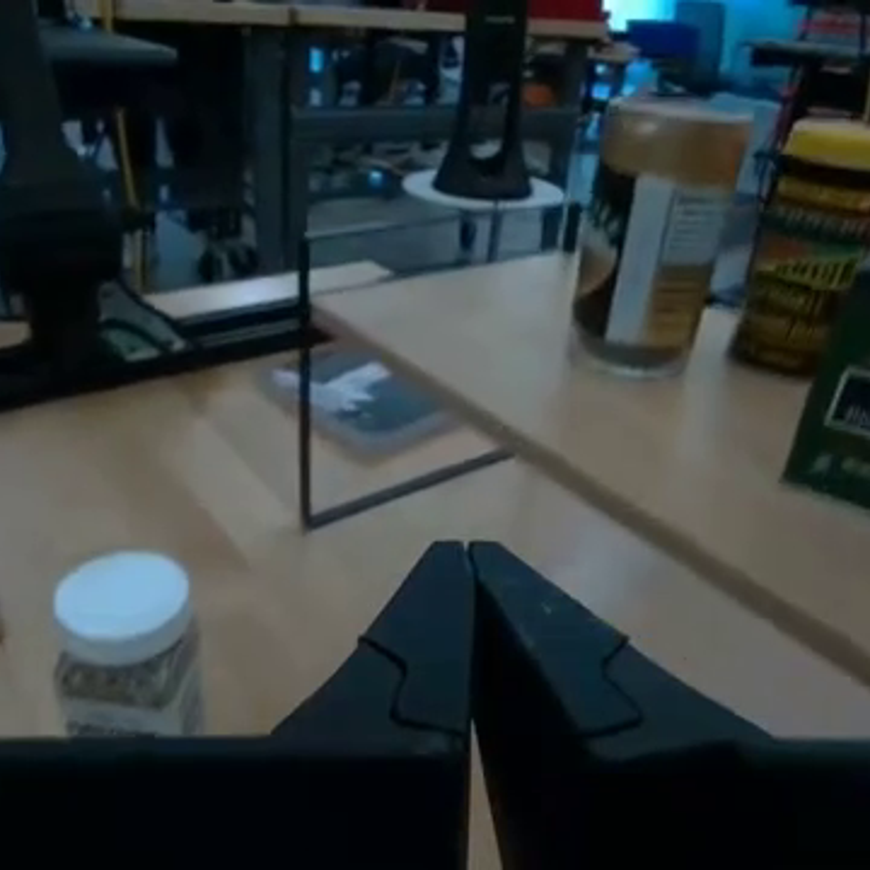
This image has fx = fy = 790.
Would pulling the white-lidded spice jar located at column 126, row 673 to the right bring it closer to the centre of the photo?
yes

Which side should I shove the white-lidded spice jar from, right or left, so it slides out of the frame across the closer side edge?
right

